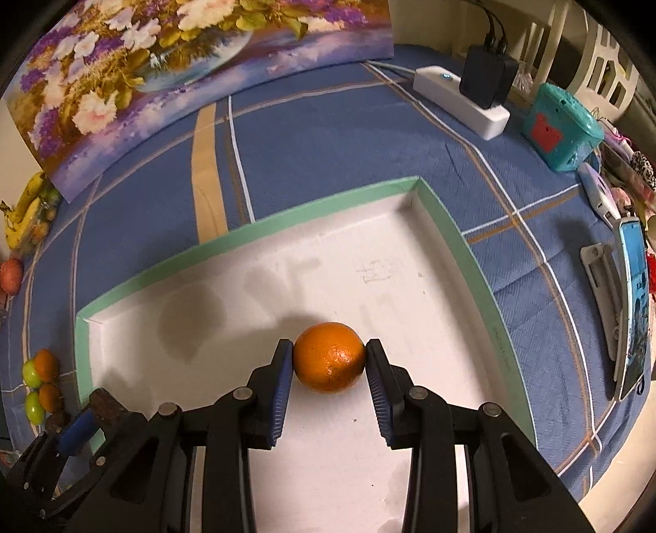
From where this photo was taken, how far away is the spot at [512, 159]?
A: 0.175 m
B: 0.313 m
A
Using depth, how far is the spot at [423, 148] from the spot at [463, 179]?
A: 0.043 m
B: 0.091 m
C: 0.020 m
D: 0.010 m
A
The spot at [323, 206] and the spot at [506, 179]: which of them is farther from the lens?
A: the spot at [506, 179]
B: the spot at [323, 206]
A
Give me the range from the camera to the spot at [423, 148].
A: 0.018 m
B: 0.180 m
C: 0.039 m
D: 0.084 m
B
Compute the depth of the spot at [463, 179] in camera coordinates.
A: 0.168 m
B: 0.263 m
A
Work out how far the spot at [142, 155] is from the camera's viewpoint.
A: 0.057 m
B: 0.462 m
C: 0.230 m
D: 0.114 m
C
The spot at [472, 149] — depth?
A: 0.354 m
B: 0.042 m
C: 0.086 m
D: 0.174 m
D
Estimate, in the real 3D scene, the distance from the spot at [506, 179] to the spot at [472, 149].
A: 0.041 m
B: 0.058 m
A
